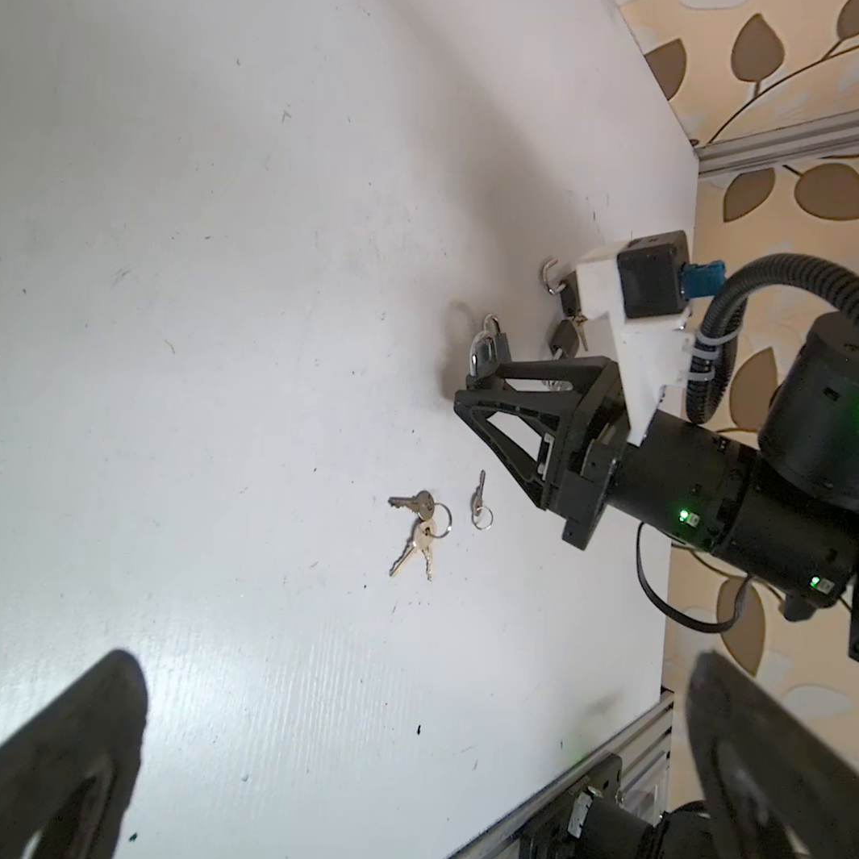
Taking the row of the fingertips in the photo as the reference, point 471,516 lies above it.
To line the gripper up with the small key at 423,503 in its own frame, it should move 0.6 cm to the right and 13.0 cm down.
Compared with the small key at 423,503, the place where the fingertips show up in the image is lower.
